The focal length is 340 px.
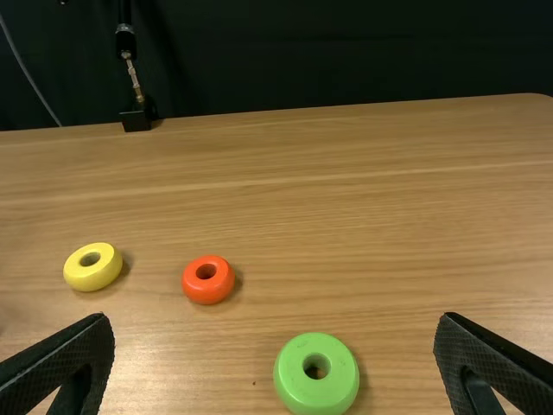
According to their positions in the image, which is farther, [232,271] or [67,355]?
[232,271]

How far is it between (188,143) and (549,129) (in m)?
0.528

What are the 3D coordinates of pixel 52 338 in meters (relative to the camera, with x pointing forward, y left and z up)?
(0.076, 0.050, -0.030)

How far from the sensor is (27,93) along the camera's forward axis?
708 millimetres

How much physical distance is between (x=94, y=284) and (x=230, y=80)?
1.646 ft

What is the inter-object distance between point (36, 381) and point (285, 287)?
22.8 cm

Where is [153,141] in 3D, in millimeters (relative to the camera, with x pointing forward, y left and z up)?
(535, 188, 108)

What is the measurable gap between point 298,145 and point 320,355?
332 mm

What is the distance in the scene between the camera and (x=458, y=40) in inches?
23.50

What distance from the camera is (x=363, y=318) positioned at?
0.836 ft

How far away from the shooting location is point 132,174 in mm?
457

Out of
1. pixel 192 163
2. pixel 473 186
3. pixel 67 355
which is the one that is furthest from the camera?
pixel 192 163

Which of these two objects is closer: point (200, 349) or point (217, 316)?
point (200, 349)

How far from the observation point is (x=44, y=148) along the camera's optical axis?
0.548 metres

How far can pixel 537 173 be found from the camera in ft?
1.282

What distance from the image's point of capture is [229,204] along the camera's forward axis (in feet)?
1.263

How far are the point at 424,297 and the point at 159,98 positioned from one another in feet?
2.080

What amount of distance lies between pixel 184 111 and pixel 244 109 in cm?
12.9

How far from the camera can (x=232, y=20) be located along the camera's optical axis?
606 mm

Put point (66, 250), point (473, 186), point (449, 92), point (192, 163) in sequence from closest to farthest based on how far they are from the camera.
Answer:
point (66, 250) → point (473, 186) → point (192, 163) → point (449, 92)

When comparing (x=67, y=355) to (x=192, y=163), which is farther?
(x=192, y=163)

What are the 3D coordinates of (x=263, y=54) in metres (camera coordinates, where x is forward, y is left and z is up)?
(0.635, 0.015, 0.293)

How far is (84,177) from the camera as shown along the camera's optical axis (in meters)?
0.461
